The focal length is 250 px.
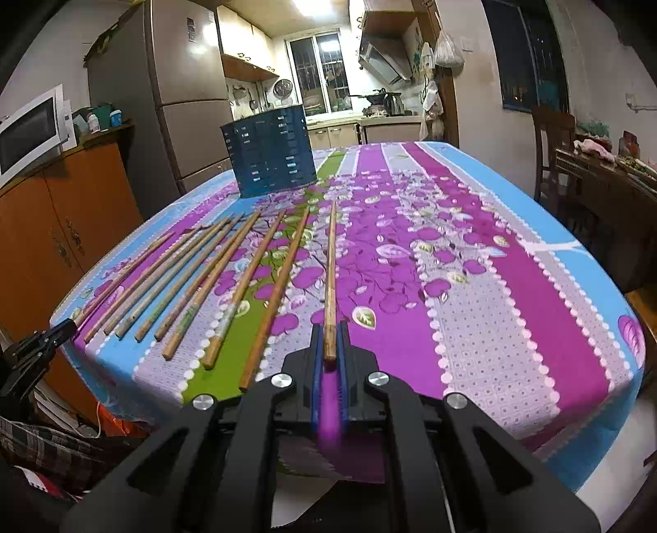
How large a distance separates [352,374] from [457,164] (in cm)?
47.4

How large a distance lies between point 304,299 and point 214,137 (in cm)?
126.2

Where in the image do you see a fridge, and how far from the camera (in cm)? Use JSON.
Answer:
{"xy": [184, 94], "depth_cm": 78.7}

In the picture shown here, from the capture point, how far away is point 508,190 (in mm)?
280

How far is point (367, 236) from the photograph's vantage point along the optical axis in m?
0.228

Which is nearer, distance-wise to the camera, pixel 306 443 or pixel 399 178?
pixel 306 443

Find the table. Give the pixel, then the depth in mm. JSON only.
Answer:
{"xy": [472, 328], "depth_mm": 125}

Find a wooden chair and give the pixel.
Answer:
[552, 151]

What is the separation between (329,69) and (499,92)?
270.0 cm

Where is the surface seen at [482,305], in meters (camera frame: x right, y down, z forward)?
(0.096, 0.021, 0.137)

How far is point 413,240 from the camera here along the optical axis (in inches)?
8.30

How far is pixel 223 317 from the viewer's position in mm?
163

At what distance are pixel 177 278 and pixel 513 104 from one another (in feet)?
6.416

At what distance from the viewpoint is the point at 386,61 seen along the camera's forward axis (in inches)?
65.07

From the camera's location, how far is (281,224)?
28.8cm

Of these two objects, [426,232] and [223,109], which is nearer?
[426,232]

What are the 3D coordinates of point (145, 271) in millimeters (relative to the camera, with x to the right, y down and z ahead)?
(-245, 0, 267)

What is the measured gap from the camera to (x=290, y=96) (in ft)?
9.510

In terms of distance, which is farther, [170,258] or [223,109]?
[223,109]

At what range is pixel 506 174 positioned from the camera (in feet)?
4.311
